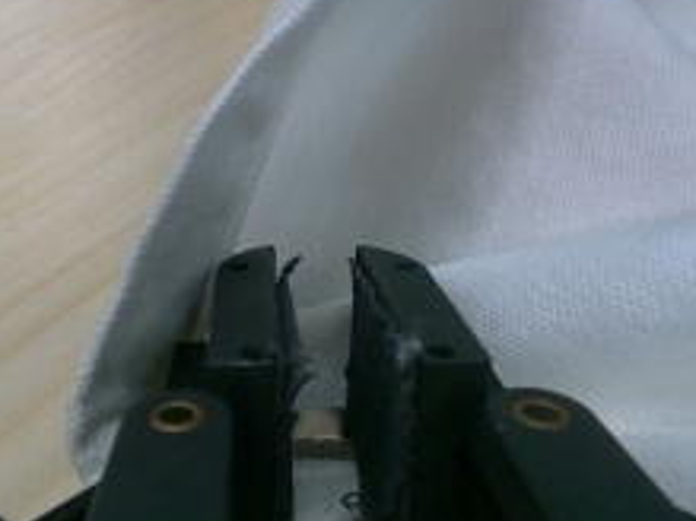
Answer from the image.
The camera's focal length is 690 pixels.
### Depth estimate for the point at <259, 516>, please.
approx. 8 centimeters

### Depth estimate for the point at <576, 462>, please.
approx. 7 centimeters

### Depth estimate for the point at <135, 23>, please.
approx. 18 centimeters

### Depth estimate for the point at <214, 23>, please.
approx. 18 centimeters

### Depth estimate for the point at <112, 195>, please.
approx. 16 centimeters

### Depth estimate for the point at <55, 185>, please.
approx. 16 centimeters

